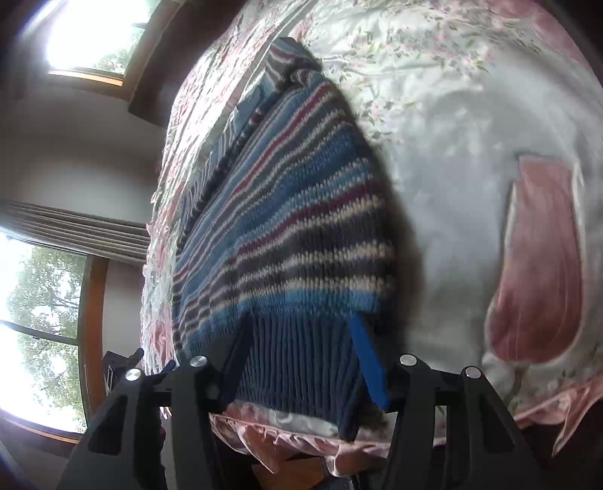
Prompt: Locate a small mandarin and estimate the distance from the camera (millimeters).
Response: small mandarin not found

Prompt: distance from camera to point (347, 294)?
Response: 137 mm

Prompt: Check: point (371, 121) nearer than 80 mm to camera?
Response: nope

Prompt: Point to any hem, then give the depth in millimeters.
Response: (298, 362), 162 mm

